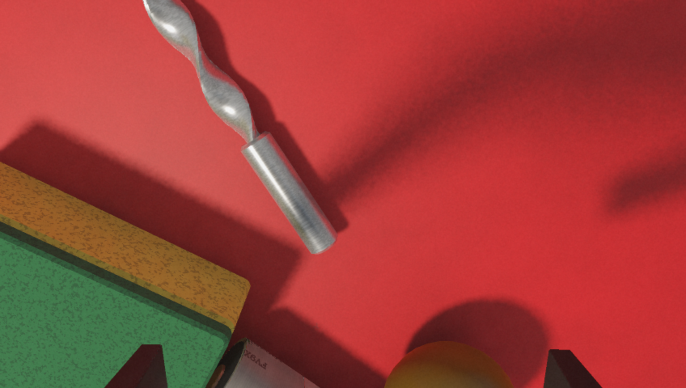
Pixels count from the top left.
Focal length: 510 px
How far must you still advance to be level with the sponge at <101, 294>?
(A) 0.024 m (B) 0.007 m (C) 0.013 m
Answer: (A)
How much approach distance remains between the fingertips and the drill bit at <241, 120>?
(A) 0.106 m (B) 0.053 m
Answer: (B)
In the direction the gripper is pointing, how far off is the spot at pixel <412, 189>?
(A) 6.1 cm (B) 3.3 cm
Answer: (A)
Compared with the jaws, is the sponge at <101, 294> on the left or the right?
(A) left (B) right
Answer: (A)
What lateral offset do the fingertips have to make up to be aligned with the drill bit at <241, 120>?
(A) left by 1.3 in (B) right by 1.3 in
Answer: (A)
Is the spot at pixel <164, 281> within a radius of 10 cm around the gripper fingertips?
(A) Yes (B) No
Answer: (A)
